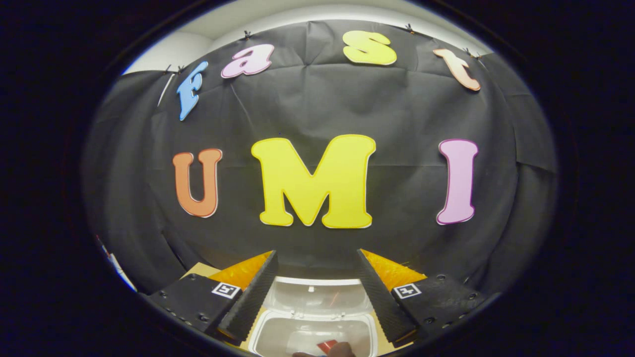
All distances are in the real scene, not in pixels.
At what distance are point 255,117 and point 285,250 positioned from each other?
0.495m

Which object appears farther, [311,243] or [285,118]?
[311,243]

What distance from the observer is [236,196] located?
0.465 meters

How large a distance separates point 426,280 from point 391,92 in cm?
51.6

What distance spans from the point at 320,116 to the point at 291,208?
0.310 m

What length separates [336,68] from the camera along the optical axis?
0.377 meters

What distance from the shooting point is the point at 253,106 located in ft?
1.392

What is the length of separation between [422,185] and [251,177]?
509 millimetres

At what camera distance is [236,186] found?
0.461 meters

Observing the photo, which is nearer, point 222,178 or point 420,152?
point 420,152

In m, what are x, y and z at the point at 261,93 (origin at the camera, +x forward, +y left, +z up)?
(0.415, 0.185, 0.336)

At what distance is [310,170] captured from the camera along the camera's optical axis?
0.429 meters

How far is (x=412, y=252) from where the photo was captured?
0.423 metres

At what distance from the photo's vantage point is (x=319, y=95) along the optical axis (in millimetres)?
401

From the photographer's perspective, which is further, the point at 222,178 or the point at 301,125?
the point at 222,178

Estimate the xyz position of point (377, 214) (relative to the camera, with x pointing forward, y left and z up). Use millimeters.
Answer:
(422, -168, -100)

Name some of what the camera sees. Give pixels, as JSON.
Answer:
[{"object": "open garbage bin", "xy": [312, 337]}, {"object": "raised lid", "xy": [317, 297]}]

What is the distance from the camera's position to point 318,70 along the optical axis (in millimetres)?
386
